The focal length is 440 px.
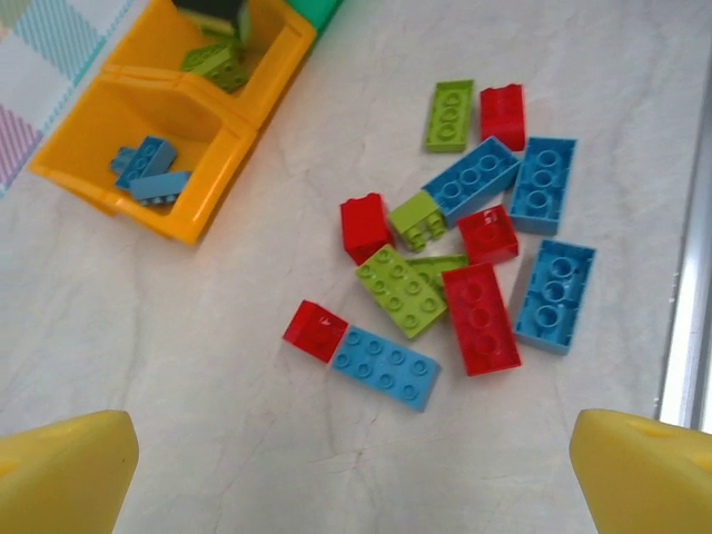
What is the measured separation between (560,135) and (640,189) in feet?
0.224

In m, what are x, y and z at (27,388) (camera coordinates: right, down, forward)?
(-0.299, 0.111, 0.400)

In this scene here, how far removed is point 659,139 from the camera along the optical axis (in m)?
0.293

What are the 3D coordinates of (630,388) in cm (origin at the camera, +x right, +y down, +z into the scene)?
(15.7, 6.8, 24.3)

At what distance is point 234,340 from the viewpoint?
344mm

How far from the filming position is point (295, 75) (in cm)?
44.6

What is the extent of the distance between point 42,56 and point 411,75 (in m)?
0.527

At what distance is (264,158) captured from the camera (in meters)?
0.414

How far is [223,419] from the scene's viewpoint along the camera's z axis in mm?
320

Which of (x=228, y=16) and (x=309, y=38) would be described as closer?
(x=228, y=16)

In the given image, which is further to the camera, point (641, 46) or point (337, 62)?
point (337, 62)

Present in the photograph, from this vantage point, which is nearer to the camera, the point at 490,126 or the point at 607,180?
the point at 607,180

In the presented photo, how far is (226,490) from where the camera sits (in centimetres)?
29.9

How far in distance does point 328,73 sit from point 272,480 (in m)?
0.363

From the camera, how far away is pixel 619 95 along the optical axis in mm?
316

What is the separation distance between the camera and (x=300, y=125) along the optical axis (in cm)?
41.4

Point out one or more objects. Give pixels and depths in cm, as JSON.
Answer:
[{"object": "orange bins", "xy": [190, 208], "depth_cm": 36.5}]

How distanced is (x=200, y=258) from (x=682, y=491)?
0.377m
